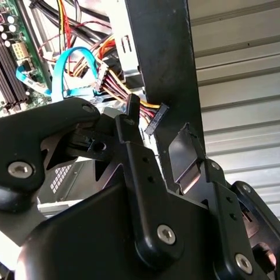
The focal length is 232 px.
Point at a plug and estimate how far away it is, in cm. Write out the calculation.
Pixel: (154, 120)
Edge pixels: (147, 134), (165, 105)
Apparent size = sqrt((165 - 147)^2 + (134 - 105)^2) = 34 px
Actual size ≈ 2.4 cm
Distance = focal length * actual size / apparent size = 232 * 2.4 / 34 = 16.4 cm
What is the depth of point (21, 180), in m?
0.066
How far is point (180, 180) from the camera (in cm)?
13.5
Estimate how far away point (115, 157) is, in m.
0.100
